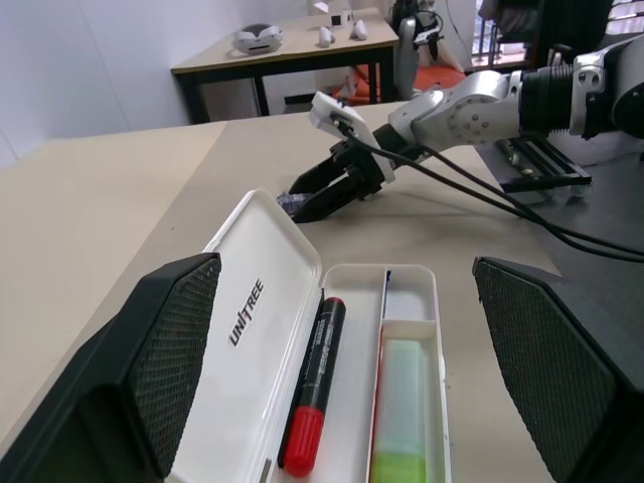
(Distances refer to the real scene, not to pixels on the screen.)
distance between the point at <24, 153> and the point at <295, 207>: 63.7 cm
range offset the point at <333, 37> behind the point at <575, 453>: 115.4 cm
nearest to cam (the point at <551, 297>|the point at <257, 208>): the point at <551, 297>
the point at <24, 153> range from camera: 73.8 cm
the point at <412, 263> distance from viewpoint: 34.3 cm
